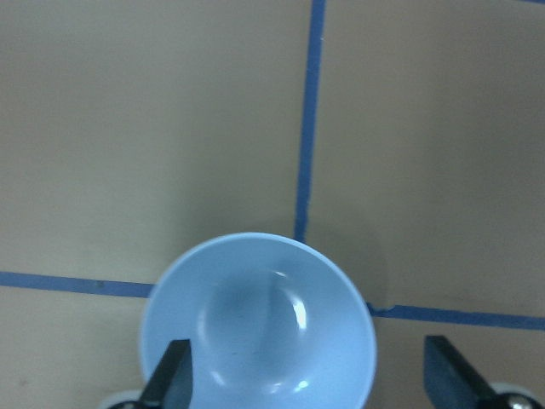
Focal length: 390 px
Question: At what distance from the camera does the spot at pixel x=532, y=188 appear (mm)? Leave out the unit.
Answer: 282

Question: At what distance from the camera does the spot at pixel x=232, y=213 appear (mm)? Leave out the unit.
Answer: 274

Question: At what distance from the camera does the spot at pixel x=279, y=134 appear (mm)? Leave out the unit.
Answer: 274

Question: At what distance from the camera does the spot at pixel x=141, y=86 appear (mm)? Leave out the unit.
Answer: 269

Question: At what distance from the camera does the spot at pixel x=354, y=51 appear (mm)? Leave out the unit.
Answer: 275

